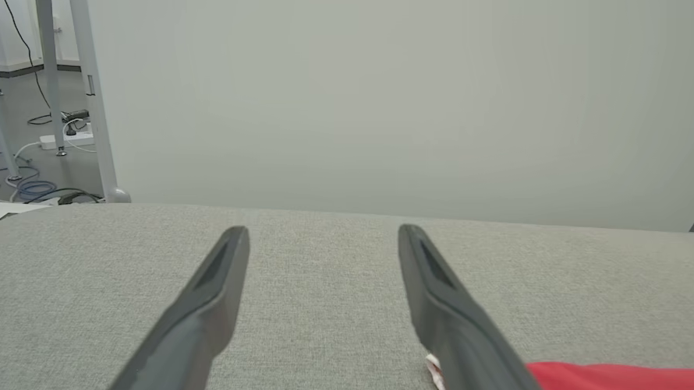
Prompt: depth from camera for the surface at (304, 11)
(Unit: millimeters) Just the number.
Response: 586

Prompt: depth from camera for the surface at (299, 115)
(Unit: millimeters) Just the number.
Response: 659

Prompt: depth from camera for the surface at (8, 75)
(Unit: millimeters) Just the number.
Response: 2326

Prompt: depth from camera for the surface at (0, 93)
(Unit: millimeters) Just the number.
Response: 1999

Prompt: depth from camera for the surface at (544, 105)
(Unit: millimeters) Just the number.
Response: 670

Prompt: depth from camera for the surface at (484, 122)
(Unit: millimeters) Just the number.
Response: 679

